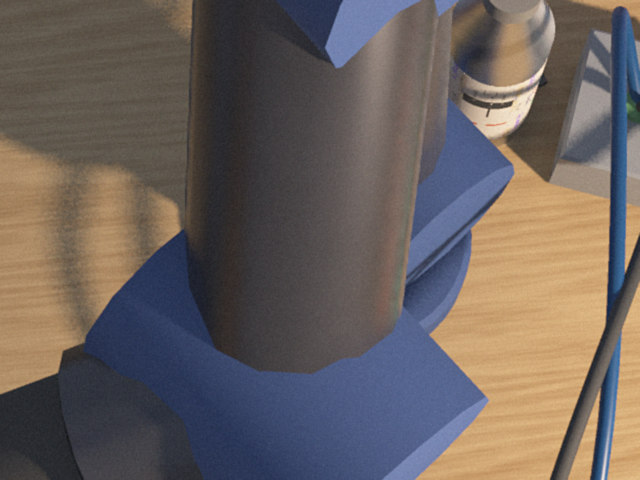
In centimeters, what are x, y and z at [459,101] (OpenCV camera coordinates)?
(7.7, -7.7, 95.8)

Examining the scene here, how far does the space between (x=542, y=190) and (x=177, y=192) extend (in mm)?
212

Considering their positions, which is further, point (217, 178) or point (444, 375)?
point (444, 375)

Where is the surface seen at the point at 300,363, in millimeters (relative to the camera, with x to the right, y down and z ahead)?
(-6, 40, 559)

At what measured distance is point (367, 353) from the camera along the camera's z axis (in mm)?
568

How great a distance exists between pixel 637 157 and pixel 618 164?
0.497ft

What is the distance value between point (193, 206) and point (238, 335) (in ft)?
0.146

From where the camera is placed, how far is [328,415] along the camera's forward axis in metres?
0.557

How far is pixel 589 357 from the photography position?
97.6 centimetres

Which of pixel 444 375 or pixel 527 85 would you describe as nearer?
pixel 444 375

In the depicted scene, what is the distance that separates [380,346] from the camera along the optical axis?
0.571 metres

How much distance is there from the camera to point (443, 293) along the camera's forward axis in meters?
0.949

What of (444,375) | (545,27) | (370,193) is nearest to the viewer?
(370,193)

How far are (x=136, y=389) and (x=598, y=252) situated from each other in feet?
1.546

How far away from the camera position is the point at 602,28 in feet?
3.399

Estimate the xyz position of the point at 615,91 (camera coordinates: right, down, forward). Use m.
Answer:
(0.144, -0.072, 0.842)

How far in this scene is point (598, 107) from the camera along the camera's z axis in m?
0.971

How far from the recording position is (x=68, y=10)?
3.392ft

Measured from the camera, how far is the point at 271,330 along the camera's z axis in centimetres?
55.2

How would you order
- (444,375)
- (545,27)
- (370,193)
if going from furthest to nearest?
(545,27), (444,375), (370,193)

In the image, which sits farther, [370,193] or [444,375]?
[444,375]

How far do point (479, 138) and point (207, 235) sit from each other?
291mm

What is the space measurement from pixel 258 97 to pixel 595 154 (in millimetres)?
485
